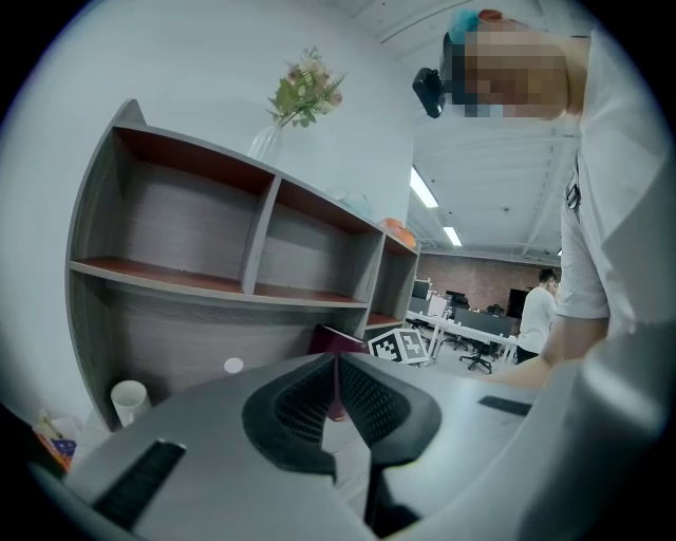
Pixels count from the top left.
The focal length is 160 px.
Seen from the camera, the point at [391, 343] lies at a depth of 0.263 meters.
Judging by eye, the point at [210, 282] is 0.240 meters from the camera.
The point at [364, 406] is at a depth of 0.075 meters.
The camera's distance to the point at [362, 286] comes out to 0.462 meters.
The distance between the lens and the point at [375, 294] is 0.666 meters.
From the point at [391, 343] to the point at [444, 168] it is 2.626 meters.
